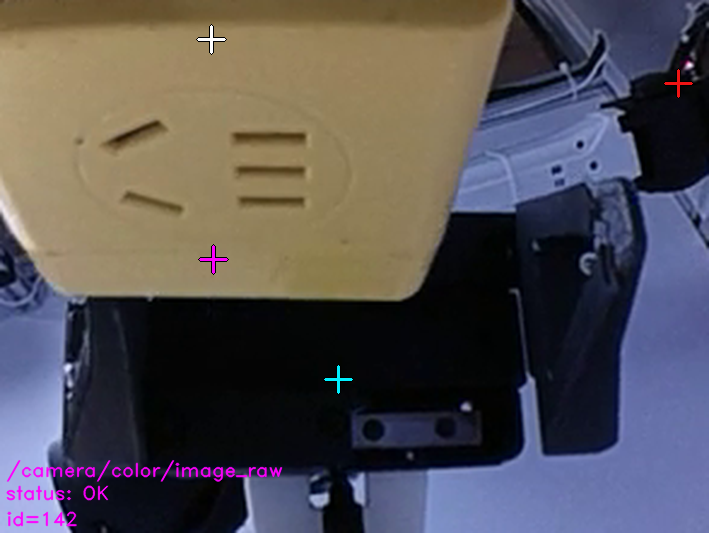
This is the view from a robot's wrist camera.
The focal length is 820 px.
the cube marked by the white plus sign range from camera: 0.070 metres
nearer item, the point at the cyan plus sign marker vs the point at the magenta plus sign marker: the point at the magenta plus sign marker
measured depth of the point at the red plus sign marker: 0.602 metres
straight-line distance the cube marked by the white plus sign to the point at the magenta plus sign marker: 0.040 metres
